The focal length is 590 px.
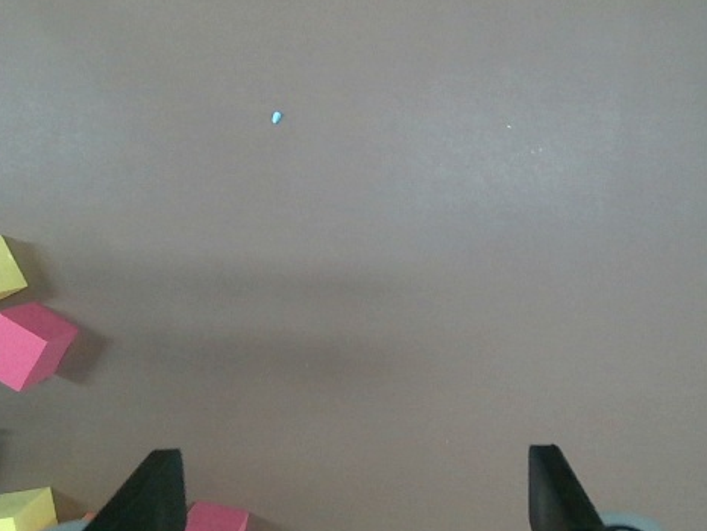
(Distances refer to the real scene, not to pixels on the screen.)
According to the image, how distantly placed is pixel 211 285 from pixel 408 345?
0.729ft

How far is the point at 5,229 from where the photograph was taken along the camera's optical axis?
66.6cm

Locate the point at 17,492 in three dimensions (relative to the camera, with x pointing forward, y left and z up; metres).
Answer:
(0.692, 0.375, -0.253)

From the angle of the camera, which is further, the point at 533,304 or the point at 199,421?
the point at 199,421

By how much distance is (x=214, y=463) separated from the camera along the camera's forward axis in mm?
670

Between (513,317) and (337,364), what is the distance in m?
0.196

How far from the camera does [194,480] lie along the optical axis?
0.674 meters

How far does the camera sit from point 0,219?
2.181 ft

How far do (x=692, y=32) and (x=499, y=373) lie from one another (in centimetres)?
40.8

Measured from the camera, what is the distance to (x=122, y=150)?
2.108 ft

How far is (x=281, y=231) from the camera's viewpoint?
634 millimetres

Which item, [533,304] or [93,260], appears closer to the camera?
[533,304]

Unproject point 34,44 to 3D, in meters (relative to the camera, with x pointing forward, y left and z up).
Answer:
(0.640, 0.341, 0.237)

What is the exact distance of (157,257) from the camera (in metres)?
0.651

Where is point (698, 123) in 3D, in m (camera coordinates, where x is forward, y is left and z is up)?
(0.575, -0.357, 0.147)

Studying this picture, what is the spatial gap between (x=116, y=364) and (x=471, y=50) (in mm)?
512

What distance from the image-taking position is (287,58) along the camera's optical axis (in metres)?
0.614

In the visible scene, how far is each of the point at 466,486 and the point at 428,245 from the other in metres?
0.268

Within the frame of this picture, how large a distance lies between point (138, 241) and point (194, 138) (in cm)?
12.8

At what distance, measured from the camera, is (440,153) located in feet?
1.996

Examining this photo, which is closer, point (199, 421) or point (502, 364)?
point (502, 364)
